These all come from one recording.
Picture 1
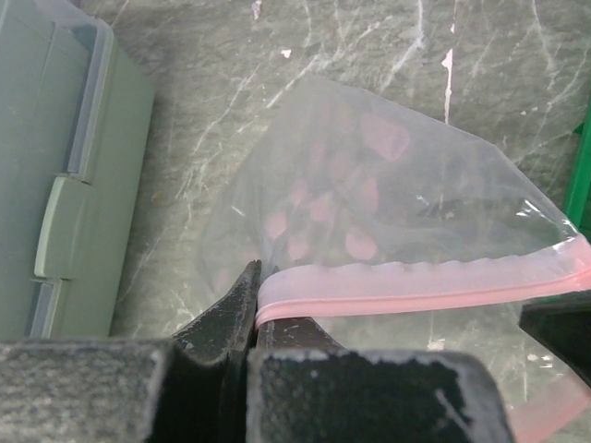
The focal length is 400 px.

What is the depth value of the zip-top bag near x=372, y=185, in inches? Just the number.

16.4

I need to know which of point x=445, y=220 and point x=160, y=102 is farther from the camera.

point x=160, y=102

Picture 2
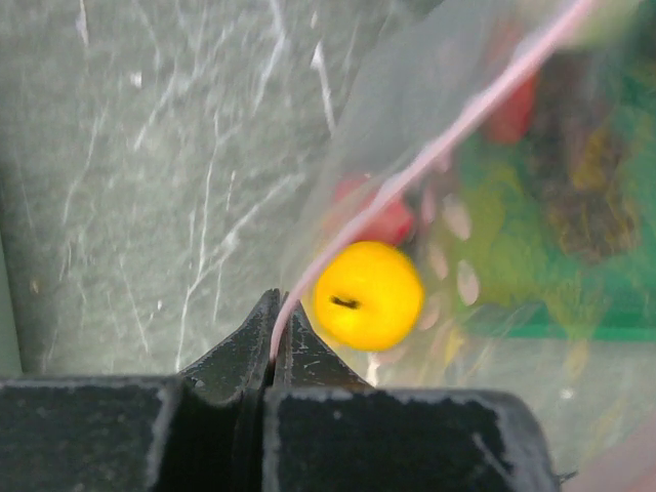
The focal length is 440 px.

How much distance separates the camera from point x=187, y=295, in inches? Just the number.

16.6

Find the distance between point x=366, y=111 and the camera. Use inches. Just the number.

16.5

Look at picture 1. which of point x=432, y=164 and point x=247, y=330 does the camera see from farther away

point x=432, y=164

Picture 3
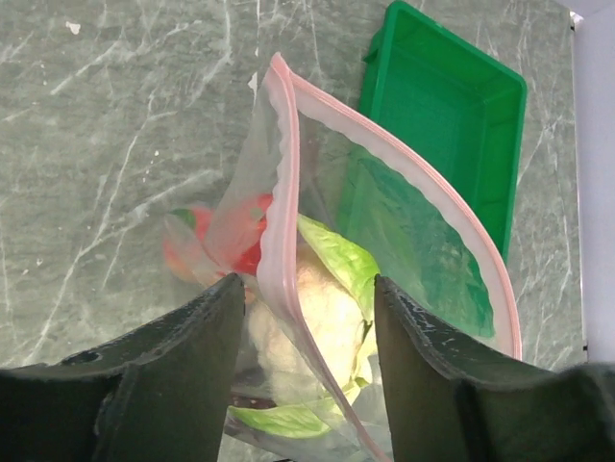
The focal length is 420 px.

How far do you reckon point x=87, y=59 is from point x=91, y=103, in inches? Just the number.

1.7

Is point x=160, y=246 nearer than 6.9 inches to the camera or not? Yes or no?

No.

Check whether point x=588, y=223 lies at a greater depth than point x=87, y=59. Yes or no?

Yes.

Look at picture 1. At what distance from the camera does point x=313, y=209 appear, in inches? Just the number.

16.7

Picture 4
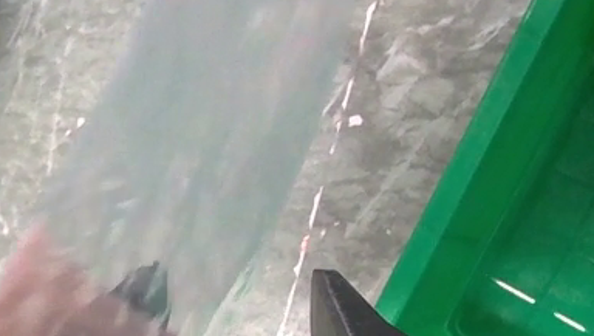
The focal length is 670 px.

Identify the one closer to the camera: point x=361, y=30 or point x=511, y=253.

point x=511, y=253

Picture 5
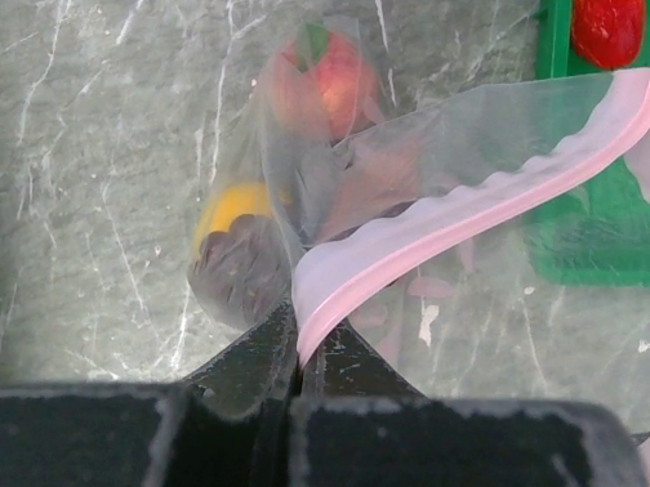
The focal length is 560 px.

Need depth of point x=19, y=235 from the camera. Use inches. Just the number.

16.5

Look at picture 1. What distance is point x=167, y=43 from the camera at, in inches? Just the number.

20.0

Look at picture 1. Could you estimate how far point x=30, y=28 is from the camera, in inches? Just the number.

12.9

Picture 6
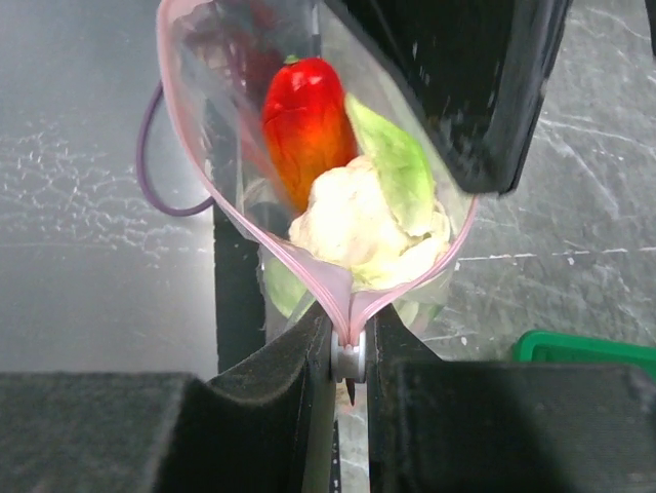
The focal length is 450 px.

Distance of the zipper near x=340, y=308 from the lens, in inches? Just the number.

4.9

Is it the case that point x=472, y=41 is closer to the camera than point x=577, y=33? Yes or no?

Yes.

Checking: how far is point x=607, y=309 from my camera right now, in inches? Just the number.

17.3

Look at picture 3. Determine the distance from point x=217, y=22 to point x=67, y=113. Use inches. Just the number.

7.3

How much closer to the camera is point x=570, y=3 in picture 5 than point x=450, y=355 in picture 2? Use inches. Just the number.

2.8

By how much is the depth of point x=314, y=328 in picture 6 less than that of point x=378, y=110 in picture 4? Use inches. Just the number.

9.6

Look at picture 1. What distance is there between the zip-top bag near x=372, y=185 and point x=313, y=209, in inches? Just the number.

2.6

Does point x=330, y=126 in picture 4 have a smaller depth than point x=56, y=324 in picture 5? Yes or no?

Yes.

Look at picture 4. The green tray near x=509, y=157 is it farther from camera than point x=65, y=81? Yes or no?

No.

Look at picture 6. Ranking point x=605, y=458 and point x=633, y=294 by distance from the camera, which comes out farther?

point x=633, y=294

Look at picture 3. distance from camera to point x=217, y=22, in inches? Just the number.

18.2

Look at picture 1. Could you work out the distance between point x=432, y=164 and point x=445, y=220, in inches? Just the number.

2.3

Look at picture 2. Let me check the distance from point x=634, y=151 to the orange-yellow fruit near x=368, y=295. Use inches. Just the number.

11.1

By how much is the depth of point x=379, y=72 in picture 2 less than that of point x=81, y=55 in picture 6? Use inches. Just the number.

3.7

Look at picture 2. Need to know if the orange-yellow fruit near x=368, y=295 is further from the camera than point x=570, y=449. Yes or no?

No.

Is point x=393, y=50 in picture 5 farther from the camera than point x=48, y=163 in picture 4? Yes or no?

No.

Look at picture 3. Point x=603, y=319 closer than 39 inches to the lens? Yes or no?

Yes.

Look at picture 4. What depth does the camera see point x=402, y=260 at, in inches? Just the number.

10.6

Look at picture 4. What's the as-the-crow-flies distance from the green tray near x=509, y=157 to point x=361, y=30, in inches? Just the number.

4.6

